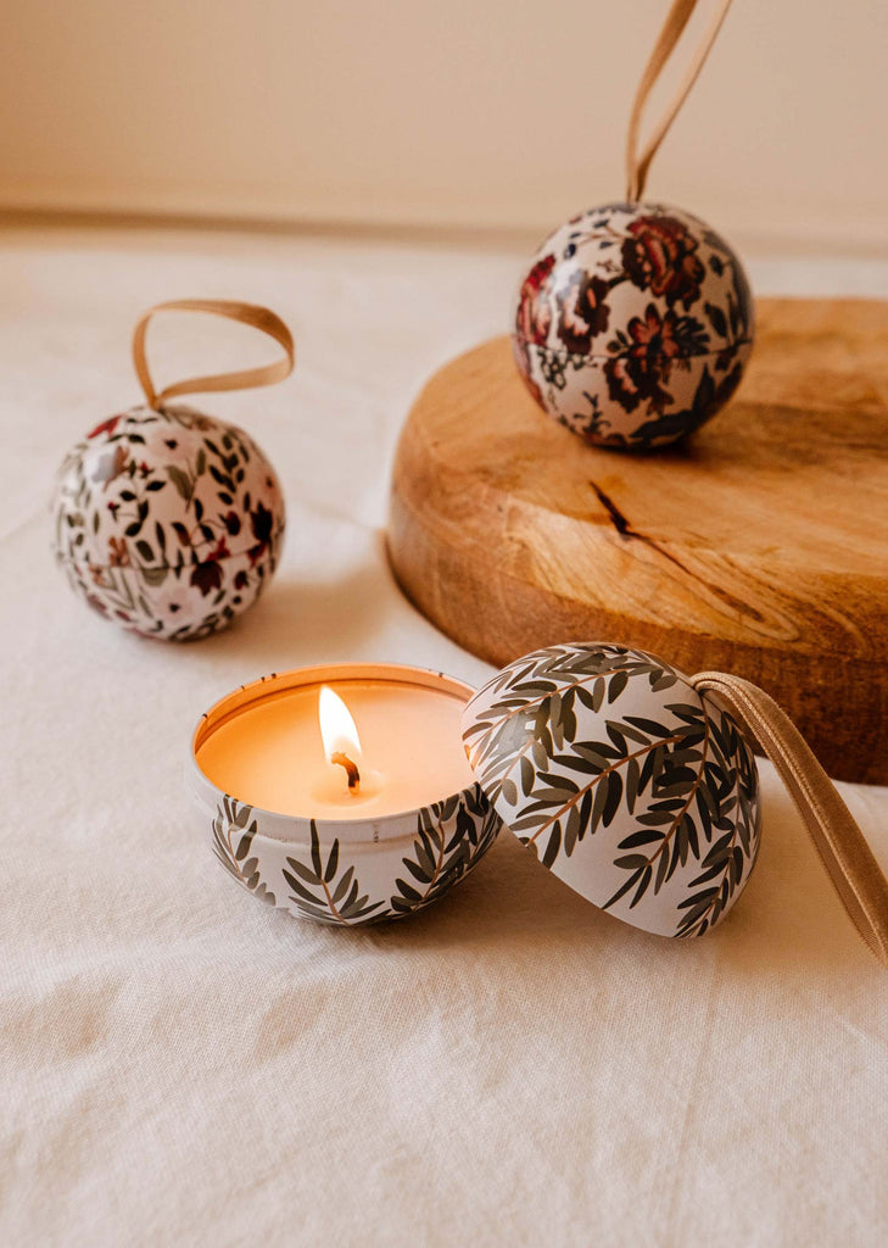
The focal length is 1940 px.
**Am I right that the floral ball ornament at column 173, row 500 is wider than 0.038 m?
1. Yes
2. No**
1

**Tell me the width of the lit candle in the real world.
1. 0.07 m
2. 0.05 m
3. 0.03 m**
1

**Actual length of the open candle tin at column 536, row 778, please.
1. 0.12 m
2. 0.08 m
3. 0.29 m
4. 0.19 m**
1

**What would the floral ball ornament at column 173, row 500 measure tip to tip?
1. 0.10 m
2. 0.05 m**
1

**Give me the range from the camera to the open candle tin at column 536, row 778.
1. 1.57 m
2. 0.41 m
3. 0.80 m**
2

